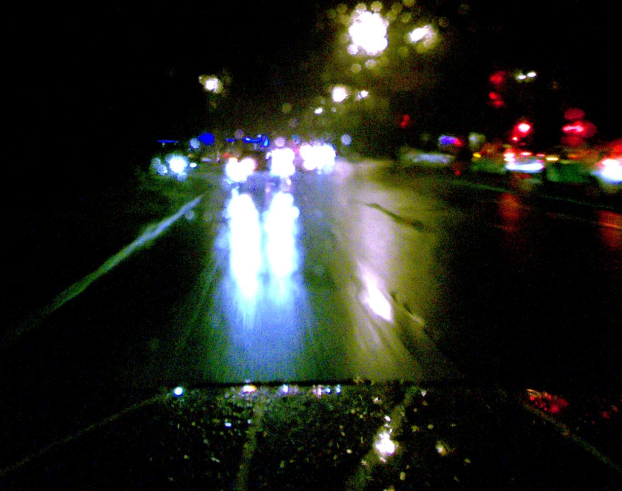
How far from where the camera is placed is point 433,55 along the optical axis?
2764cm

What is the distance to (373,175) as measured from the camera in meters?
25.4

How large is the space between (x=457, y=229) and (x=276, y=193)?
9.48 meters

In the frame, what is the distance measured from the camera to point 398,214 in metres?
11.2

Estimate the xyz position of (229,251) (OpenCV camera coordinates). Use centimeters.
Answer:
(-138, 11, 765)

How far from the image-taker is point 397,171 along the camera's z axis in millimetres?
27983

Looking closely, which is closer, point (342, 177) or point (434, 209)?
point (434, 209)

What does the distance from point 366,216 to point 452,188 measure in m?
7.56

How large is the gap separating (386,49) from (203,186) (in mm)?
16951

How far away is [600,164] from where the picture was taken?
15.0 metres

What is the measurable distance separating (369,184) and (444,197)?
5970mm

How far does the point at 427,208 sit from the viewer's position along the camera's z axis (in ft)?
40.3

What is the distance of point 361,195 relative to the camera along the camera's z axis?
1585 centimetres

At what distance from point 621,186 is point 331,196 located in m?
8.81

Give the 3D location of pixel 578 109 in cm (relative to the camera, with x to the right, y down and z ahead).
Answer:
(2101, -1070, 3635)

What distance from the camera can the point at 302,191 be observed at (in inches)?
682

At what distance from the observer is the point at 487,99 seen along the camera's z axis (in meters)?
38.4

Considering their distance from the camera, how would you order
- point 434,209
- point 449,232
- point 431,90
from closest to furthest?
point 449,232, point 434,209, point 431,90

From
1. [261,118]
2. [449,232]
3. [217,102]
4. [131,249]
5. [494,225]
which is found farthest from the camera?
[261,118]

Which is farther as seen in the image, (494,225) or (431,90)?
(431,90)

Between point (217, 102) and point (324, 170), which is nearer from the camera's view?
point (324, 170)

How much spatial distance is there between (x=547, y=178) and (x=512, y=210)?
7.56 metres

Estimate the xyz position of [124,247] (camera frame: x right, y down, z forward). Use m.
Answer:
(-2.99, 0.06, 7.08)
